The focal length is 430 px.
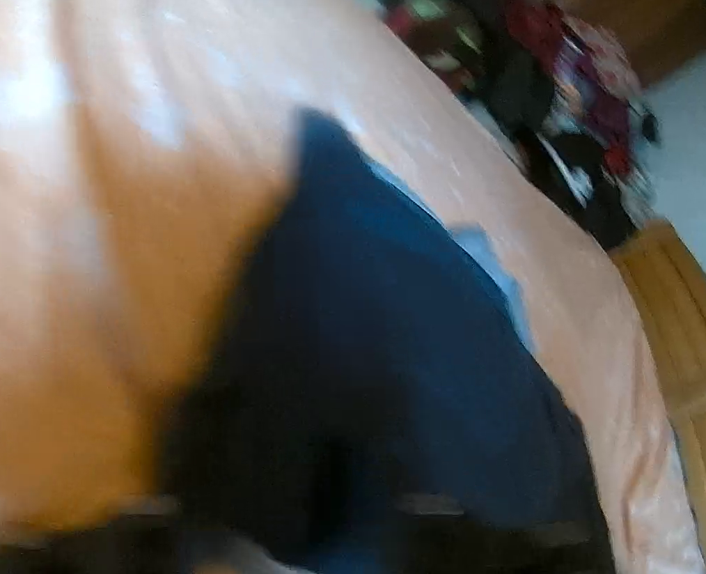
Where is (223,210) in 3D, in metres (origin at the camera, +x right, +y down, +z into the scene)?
(-0.058, -0.035, 0.187)

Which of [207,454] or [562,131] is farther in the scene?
[562,131]

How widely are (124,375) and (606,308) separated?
109.8 cm

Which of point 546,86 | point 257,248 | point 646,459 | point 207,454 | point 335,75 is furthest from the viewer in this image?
point 546,86

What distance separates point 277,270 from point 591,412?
0.678 meters

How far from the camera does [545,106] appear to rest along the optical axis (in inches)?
56.52

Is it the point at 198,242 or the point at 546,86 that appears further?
the point at 546,86

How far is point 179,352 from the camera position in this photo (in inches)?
5.46

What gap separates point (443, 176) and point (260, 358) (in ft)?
1.417

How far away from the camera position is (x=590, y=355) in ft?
2.510

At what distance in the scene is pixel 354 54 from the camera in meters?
0.507

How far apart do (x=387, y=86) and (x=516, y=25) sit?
114.7 centimetres

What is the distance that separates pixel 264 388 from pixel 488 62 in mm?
1667

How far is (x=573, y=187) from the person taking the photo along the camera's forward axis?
139.4 cm

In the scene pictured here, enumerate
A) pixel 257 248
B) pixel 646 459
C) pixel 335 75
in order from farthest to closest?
pixel 646 459
pixel 335 75
pixel 257 248

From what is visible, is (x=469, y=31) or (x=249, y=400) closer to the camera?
(x=249, y=400)

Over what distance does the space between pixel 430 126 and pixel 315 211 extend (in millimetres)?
450

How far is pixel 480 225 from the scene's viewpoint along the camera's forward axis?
56.4 centimetres

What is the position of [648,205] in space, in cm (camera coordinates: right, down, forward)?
(123.9, -35.1, 145.8)

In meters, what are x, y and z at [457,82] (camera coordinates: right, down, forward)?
(0.434, -0.812, 1.548)

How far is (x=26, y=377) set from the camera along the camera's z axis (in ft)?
0.302

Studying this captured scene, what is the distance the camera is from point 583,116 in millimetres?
1540

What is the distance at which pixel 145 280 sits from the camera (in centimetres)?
14.0
